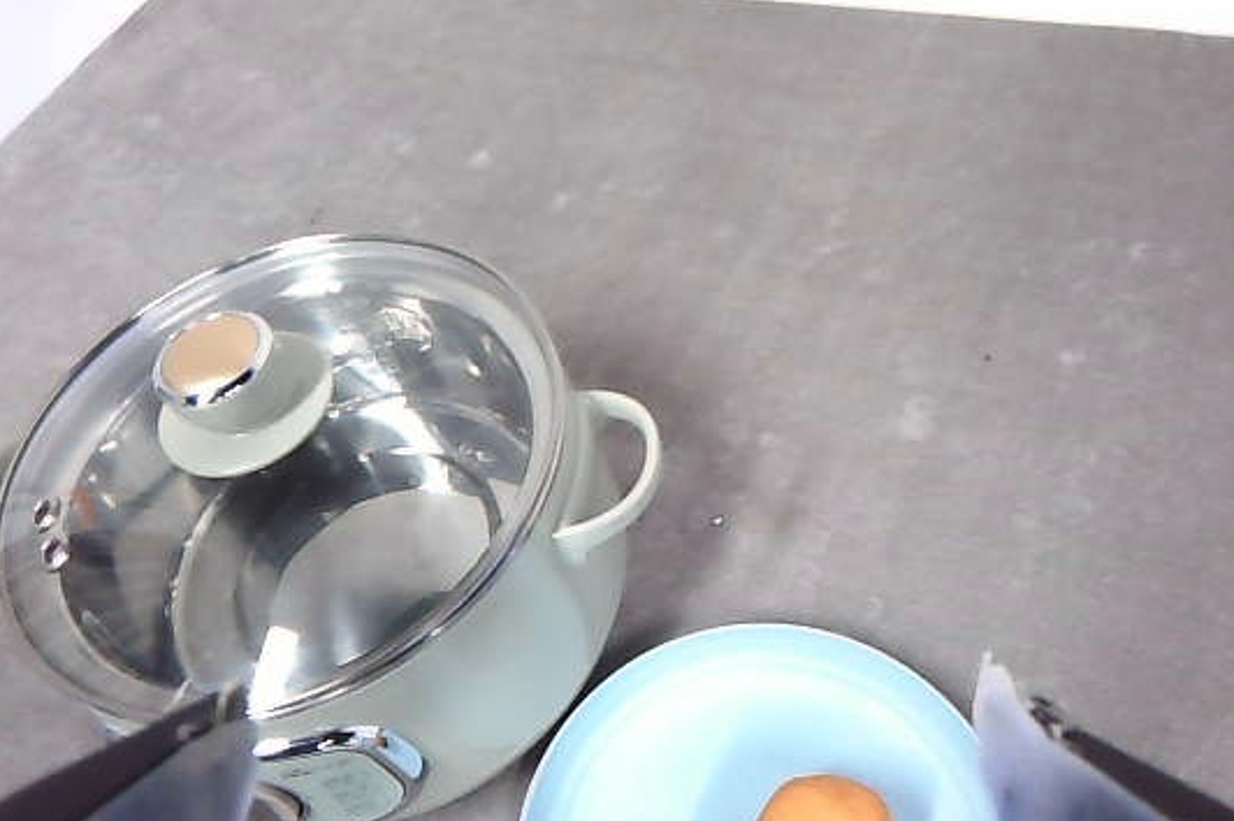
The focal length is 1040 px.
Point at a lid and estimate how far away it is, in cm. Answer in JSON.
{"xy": [286, 490], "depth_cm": 52.7}
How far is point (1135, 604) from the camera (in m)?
0.463
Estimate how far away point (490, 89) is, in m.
0.765
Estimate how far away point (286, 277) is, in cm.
47.7
